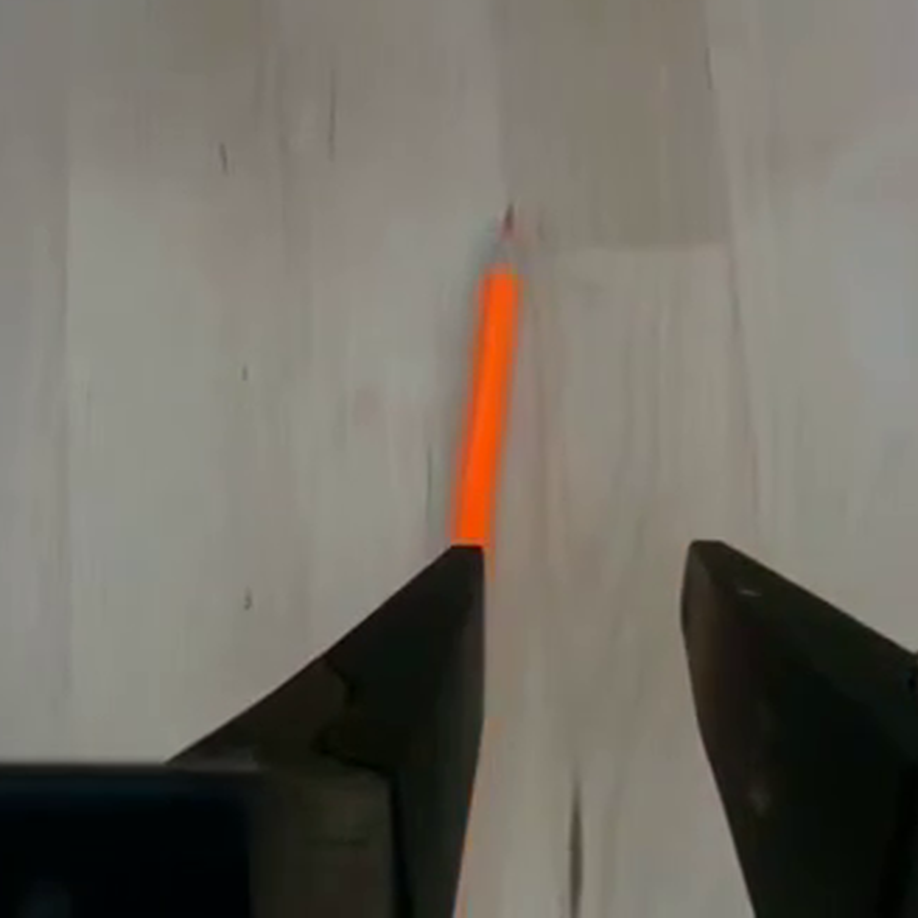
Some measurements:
Q1. how much left or right till im lined up with the slim orange pencil seen at [502, 289]
A1. Left 0.6 centimeters.

Q2. If I'm looking through this camera, how far away is the slim orange pencil seen at [502, 289]?
A2. 18.9 centimeters.

Q3. how much up/down does the arm need to go, in the gripper's own frame, to face the slim orange pencil seen at [502, 289] straight on
A3. Up 1.7 centimeters.

